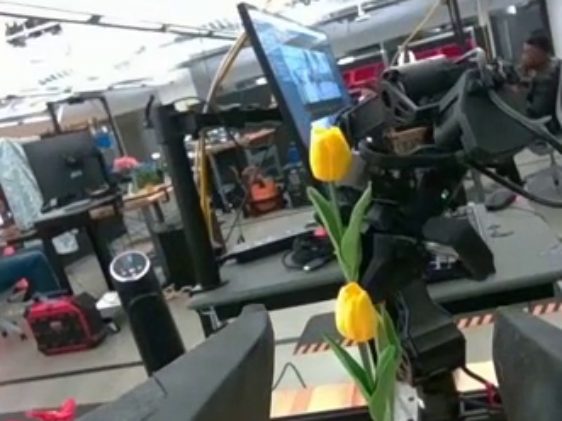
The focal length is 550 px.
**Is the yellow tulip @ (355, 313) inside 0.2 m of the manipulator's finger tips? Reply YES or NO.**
NO

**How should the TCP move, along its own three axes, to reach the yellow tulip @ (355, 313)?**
right 0.005 m, down 0.155 m, forward 0.298 m

